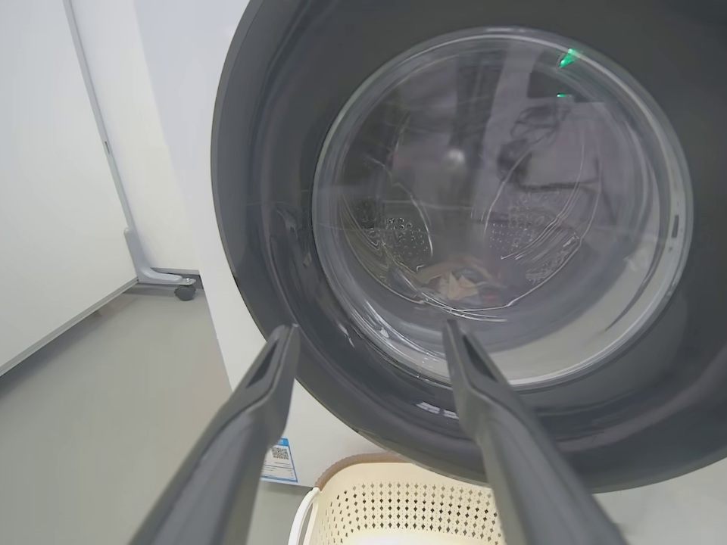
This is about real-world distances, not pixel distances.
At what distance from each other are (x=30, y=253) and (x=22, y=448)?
482mm

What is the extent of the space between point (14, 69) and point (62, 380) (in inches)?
25.60

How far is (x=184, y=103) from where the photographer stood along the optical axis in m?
0.329

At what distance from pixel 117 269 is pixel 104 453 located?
2.190 feet

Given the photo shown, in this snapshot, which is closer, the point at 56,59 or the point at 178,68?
the point at 178,68

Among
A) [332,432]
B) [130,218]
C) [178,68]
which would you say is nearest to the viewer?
[178,68]

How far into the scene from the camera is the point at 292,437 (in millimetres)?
467

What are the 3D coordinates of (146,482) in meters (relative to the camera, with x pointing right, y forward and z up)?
(-0.328, 0.532, -0.319)

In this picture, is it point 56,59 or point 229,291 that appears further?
point 56,59

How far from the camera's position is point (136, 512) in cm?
49.2

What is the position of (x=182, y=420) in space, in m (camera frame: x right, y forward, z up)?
(-0.319, 0.636, -0.263)

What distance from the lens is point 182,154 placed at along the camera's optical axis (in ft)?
1.141

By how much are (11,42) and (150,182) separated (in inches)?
15.42

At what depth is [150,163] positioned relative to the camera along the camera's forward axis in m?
0.983

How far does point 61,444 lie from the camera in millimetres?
568

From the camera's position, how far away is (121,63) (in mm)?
872

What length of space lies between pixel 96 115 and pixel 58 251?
363 mm

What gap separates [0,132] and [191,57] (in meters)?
0.743

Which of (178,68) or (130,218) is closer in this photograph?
(178,68)

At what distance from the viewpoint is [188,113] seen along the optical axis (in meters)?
0.331

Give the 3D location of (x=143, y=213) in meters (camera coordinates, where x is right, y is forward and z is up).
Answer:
(-0.633, 1.066, 0.170)

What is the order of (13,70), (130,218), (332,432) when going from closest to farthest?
(332,432) → (13,70) → (130,218)

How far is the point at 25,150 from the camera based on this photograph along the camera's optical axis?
78.7 centimetres
